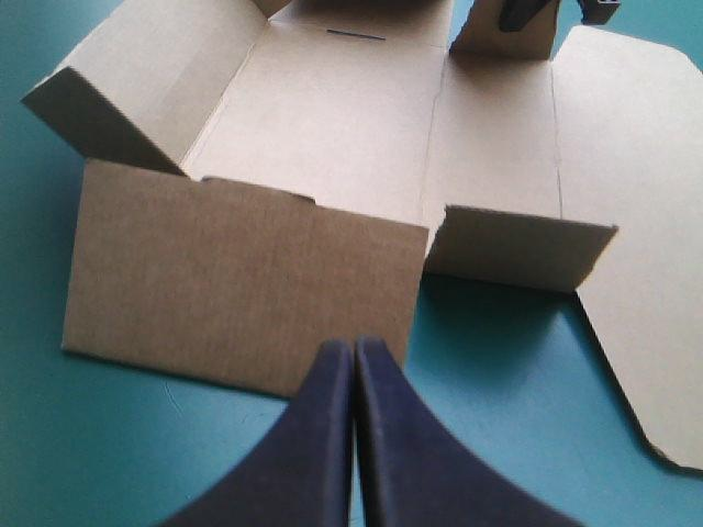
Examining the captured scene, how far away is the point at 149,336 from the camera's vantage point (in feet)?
0.929

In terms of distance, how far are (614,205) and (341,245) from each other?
25.5 centimetres

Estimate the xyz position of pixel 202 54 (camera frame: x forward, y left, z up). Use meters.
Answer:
(0.376, 0.099, 0.125)

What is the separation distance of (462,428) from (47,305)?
0.238 metres

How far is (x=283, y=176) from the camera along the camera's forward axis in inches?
14.15

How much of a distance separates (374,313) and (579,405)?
0.420ft

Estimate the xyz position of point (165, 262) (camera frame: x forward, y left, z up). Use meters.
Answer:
(0.279, 0.093, -0.014)

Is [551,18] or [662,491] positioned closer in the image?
[662,491]

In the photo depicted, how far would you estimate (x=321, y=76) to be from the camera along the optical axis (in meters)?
0.430

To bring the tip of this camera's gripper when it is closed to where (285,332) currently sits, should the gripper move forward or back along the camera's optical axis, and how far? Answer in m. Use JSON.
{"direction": "forward", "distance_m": 0.158}

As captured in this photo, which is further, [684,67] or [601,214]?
[684,67]

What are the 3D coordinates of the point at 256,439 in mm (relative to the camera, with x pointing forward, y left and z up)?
(268, 45, -100)

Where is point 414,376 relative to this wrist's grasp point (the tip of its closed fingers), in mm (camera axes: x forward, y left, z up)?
(181, -36, -46)

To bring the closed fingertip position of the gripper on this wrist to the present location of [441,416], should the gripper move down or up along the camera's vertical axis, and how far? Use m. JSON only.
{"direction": "down", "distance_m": 0.063}

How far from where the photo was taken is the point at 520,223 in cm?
28.9

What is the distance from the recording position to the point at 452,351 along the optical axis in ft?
1.032

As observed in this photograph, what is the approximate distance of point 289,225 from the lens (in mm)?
272

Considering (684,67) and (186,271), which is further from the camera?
(684,67)

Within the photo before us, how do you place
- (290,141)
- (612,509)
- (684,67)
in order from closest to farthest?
(612,509)
(290,141)
(684,67)

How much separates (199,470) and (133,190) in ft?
0.461

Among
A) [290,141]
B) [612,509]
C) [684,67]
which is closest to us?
[612,509]

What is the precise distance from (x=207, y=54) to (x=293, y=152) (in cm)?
9.3

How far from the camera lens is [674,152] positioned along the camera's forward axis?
0.472 meters

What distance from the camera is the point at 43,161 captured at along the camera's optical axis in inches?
15.39

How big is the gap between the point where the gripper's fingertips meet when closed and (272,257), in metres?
0.161

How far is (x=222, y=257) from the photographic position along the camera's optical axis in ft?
0.907

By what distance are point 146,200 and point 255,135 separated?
12.2 centimetres
